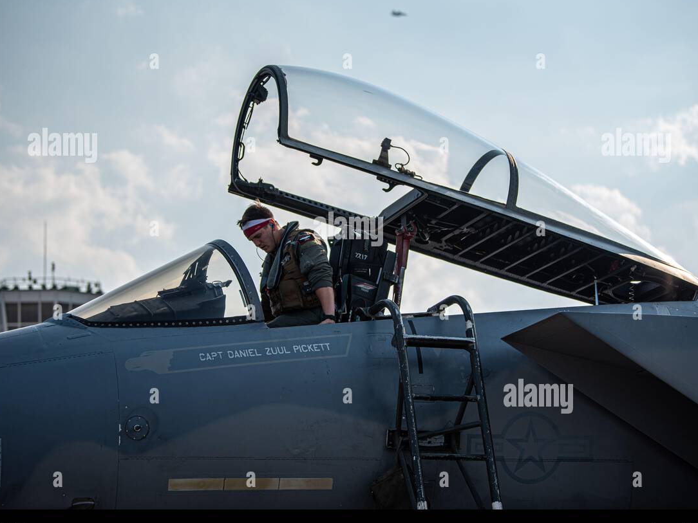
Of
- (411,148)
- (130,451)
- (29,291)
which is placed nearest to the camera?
(130,451)

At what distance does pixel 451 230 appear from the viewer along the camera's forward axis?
22.6 ft

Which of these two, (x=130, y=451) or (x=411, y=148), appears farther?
(x=411, y=148)

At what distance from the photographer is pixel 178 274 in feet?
18.7

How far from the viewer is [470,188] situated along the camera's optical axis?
6.51 metres

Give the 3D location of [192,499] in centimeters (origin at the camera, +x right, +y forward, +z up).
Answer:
(-91, 474, -139)

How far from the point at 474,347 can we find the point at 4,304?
186 ft

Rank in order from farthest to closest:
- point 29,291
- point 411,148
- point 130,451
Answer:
1. point 29,291
2. point 411,148
3. point 130,451

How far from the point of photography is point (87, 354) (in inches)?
194

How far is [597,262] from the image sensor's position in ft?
22.4

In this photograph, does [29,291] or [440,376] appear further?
[29,291]

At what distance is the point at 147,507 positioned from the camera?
4676 mm

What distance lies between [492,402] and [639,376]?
1.04 metres

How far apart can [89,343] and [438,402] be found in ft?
7.32

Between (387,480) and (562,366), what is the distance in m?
1.45

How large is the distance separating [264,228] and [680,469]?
331cm

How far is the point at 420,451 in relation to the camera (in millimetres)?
4996

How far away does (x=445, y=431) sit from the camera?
4.97 meters

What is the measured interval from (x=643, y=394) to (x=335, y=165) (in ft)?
9.51

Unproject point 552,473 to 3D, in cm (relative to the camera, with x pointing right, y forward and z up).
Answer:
(132, 528, -137)

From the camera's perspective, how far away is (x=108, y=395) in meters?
4.76

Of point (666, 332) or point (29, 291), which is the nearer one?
point (666, 332)

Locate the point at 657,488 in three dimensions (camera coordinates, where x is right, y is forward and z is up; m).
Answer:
(2.04, 5.40, -1.51)
